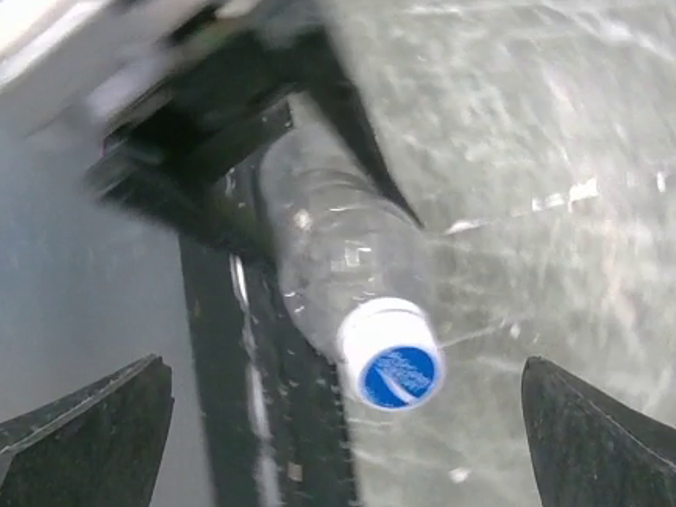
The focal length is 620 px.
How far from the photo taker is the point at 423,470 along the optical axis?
0.417 m

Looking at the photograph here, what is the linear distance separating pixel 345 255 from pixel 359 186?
4.4 cm

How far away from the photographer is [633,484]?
80mm

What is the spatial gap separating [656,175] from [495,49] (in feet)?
0.518

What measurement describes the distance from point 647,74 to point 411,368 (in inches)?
13.89

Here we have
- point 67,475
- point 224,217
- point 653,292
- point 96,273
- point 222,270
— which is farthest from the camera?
point 96,273

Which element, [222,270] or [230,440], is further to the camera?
[222,270]

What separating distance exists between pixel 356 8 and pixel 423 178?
0.566ft

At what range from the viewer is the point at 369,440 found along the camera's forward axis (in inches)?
17.17

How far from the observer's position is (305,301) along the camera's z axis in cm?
23.8

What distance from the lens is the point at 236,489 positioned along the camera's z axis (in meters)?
0.458

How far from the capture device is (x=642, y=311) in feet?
1.293

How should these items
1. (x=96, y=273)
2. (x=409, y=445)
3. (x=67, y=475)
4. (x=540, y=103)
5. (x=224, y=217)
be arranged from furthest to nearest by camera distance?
(x=96, y=273)
(x=540, y=103)
(x=409, y=445)
(x=224, y=217)
(x=67, y=475)

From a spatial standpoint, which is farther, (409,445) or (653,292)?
(409,445)

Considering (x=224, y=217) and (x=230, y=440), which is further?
(x=230, y=440)

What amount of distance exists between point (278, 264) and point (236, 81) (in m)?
0.076

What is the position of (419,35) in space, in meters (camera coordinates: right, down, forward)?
(0.067, -0.178, 0.510)

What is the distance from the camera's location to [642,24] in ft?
1.462

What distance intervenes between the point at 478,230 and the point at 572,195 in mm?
70

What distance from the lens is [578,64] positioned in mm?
455

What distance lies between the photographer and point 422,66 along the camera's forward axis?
502mm

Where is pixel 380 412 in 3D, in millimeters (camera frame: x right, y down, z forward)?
(31, 116, 439)

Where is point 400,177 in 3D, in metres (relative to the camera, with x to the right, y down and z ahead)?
(0.049, -0.059, 0.483)
